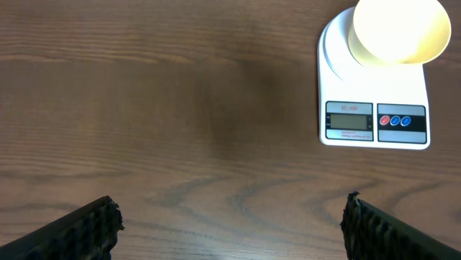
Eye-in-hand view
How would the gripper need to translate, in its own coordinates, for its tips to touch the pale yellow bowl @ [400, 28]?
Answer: 0.239 metres right / 0.057 metres up / 0.290 metres forward
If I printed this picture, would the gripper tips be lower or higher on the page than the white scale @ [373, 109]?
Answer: lower
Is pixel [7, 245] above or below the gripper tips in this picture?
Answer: below
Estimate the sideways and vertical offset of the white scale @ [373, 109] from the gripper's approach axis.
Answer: 0.201 metres right / 0.047 metres down
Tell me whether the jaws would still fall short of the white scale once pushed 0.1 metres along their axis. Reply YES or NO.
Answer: YES
